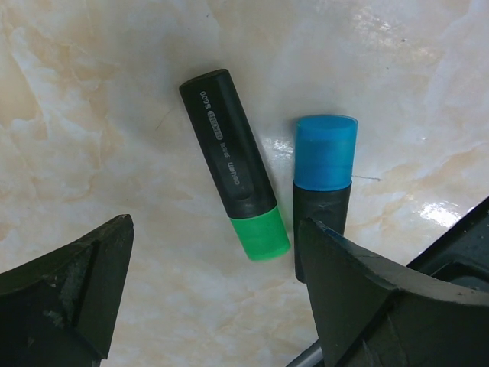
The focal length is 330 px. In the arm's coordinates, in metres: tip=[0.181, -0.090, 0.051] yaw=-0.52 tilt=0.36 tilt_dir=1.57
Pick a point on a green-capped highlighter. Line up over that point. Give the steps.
Green-capped highlighter: pixel (231, 164)
Spot straight below the gripper: (222, 196)
Gap right in the picture ≈ 0.004 m
Gap up in the picture ≈ 0.019 m
Picture right, in the arm's axes = (cos(yaw), sin(yaw)) = (cos(-0.52), sin(-0.52)) = (0.868, -0.497)
Picture up, in the arm's axes = (-sin(yaw), cos(yaw)) = (0.497, 0.868)
Move = gap right × picture right + gap up × picture up = 0.004 × (0.868, -0.497) + 0.019 × (0.497, 0.868) = (0.013, 0.015) m
New position = tip + move = (0.181, -0.090) + (0.013, 0.015) = (0.194, -0.075) m
Length of the move = √(0.013² + 0.015²) = 0.01985 m
Lined up to begin with (within 0.02 m)? 0.01985 < 0.02, so yes
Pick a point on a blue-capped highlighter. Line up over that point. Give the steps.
Blue-capped highlighter: pixel (323, 172)
Spot straight below the gripper: (222, 196)
Gap right in the picture ≈ 0.046 m
Gap up in the picture ≈ 0.020 m
Picture right, in the arm's axes = (cos(yaw), sin(yaw)) = (cos(-0.52), sin(-0.52)) = (0.868, -0.497)
Picture up, in the arm's axes = (-sin(yaw), cos(yaw)) = (0.497, 0.868)
Move = gap right × picture right + gap up × picture up = 0.046 × (0.868, -0.497) + 0.020 × (0.497, 0.868) = (0.050, -0.006) m
New position = tip + move = (0.181, -0.090) + (0.050, -0.006) = (0.231, -0.096) m
Length of the move = √(0.050² + (-0.006)²) = 0.050 m
Lined up to begin with (within 0.02 m)? 0.050 ≥ 0.02, so no
